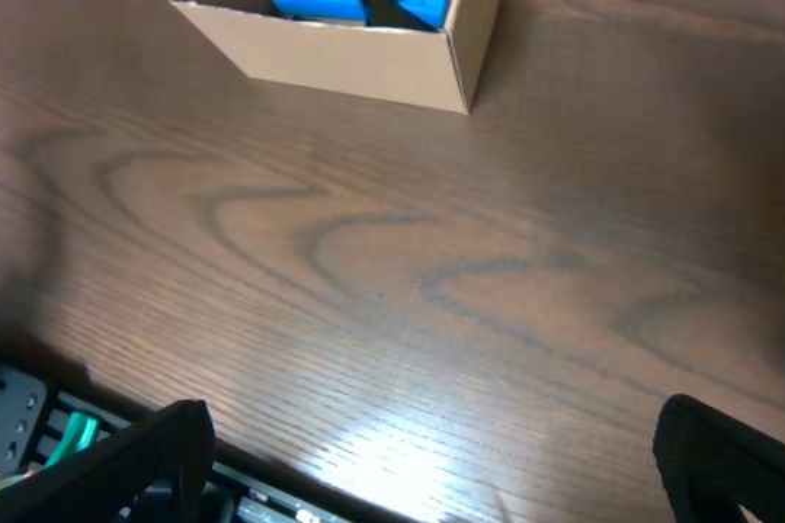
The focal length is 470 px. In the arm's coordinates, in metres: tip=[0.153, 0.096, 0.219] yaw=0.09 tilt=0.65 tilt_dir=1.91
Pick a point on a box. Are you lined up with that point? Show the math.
Box: at (415, 67)
Where the gripper would land, going straight down: (492, 377)
Gap right in the picture ≈ -0.043 m
Gap up in the picture ≈ 0.195 m
Picture right, in the arm's axes = (cos(yaw), sin(yaw)) = (cos(0.09), sin(0.09)) = (0.996, 0.090)
Picture up, in the arm's axes = (-sin(yaw), cos(yaw)) = (-0.090, 0.996)
Move = gap right × picture right + gap up × picture up = -0.043 × (0.996, 0.090) + 0.195 × (-0.090, 0.996) = (-0.060, 0.190) m
New position = tip + move = (0.153, 0.096) + (-0.060, 0.190) = (0.093, 0.286) m
Length of the move = √((-0.060)² + 0.190²) = 0.199 m
Lined up (within 0.02 m)? 0.199 ≥ 0.02, so no
